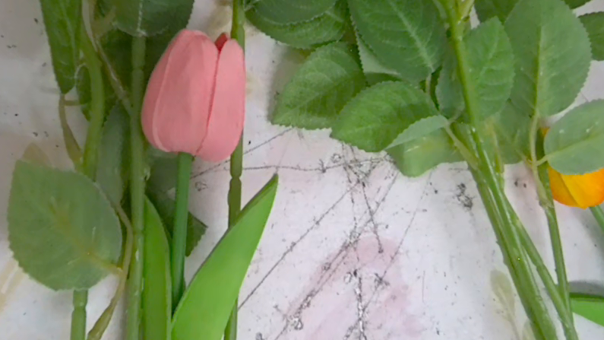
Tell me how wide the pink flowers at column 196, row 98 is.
I'd put it at 35 mm.
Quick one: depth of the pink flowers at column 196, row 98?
176 mm from the camera.
